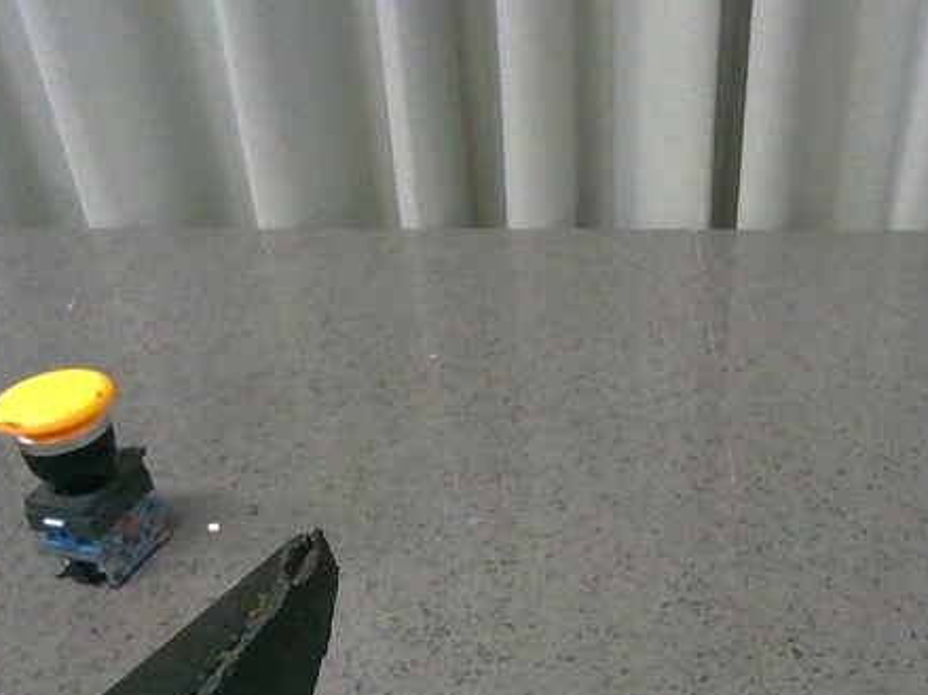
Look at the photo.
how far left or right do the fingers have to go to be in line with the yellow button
18.6cm to the left.

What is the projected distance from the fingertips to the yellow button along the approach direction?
Around 16.1cm.

